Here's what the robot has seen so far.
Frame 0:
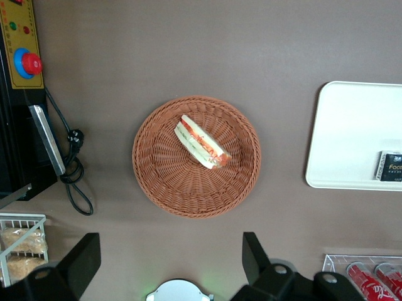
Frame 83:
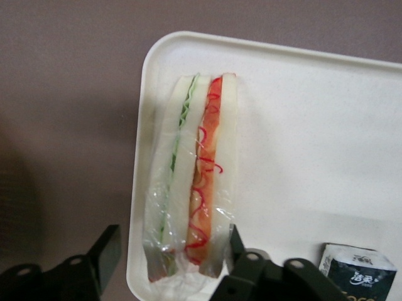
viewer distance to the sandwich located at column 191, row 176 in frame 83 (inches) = 5.6
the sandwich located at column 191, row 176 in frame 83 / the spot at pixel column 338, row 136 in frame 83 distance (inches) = 5.6
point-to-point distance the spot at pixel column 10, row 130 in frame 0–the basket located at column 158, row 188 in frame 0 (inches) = 12.5
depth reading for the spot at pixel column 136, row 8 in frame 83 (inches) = 7.8
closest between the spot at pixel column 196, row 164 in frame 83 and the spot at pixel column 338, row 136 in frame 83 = spot at pixel column 196, row 164 in frame 83
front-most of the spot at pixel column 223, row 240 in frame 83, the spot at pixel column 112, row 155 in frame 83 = spot at pixel column 223, row 240 in frame 83
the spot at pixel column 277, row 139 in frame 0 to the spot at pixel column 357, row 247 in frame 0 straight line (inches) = 15.8
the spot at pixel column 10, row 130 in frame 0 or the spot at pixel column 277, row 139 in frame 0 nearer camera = spot at pixel column 10, row 130 in frame 0
